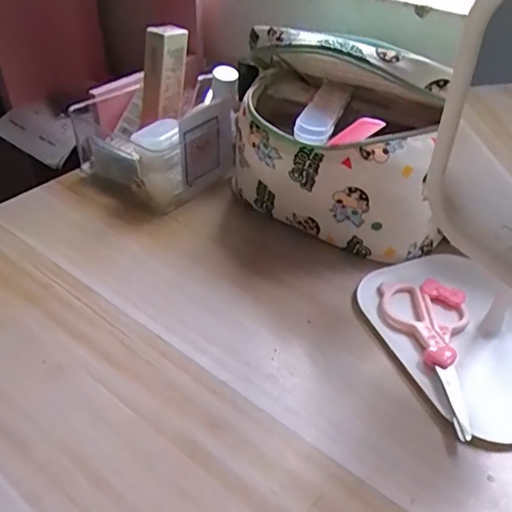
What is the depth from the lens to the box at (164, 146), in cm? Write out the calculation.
Edge pixels: (74, 133), (235, 133)
Actual span across the view ≈ 17.7 cm
Span in the image = 235 − 74 = 161 px
Focal length ≈ 510 px
Distance = focal length × actual span / span in the image = 510 × 17.7 / 161 = 56.1 cm
